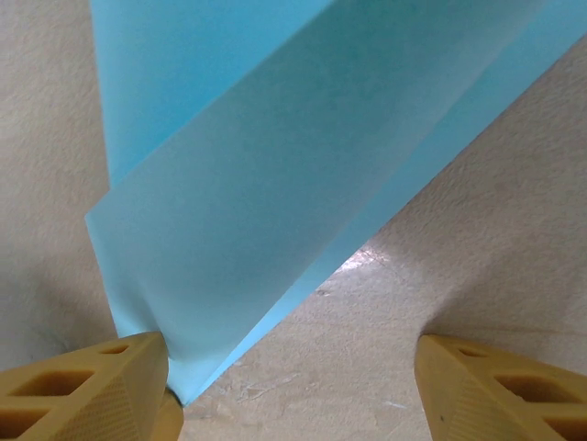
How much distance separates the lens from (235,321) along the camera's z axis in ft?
0.32

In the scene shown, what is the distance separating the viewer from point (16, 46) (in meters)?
0.08

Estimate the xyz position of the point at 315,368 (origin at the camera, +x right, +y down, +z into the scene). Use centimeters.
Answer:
(0.7, 4.4, 10.6)

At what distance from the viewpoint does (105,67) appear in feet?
0.25

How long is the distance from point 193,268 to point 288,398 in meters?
0.06

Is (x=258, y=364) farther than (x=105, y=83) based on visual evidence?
Yes

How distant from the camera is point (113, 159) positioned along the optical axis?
8.6cm

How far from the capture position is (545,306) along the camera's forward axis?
0.251 ft

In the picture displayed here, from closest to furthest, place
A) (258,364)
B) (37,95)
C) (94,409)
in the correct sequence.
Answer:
1. (94,409)
2. (37,95)
3. (258,364)

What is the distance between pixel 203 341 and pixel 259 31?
80 millimetres

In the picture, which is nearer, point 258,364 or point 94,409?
point 94,409

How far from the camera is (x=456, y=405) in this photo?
75mm

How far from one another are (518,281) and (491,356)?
1.7cm

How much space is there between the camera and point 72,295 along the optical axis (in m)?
0.12

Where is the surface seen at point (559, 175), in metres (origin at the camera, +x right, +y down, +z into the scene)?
(0.047, -0.008, 0.063)

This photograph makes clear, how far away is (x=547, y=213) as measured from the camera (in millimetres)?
67

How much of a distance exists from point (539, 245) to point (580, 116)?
25 mm

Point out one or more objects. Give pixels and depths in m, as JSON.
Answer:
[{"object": "folded paper", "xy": [275, 156], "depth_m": 0.071}]
